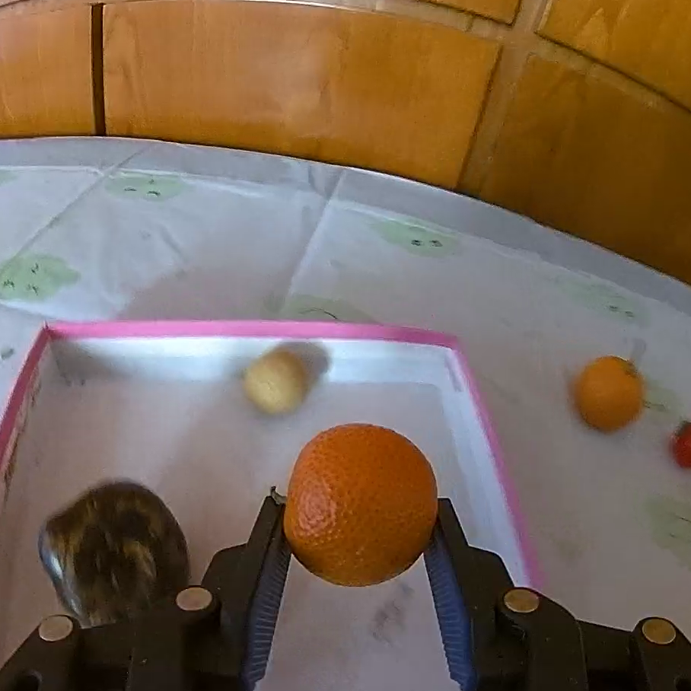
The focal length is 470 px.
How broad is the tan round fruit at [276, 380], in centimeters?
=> 2.6 cm
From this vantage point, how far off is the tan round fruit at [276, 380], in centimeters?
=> 18.0 cm
